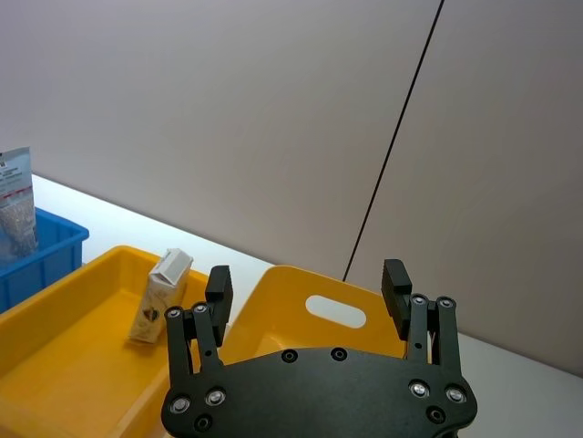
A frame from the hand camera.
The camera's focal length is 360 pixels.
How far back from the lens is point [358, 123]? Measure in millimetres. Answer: 547 millimetres
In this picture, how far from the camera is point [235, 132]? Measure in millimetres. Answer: 608 millimetres
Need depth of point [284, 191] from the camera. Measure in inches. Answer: 24.7 inches
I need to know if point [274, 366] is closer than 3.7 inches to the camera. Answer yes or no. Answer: no
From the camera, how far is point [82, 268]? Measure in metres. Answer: 0.433 metres
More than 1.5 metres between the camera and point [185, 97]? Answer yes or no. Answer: no
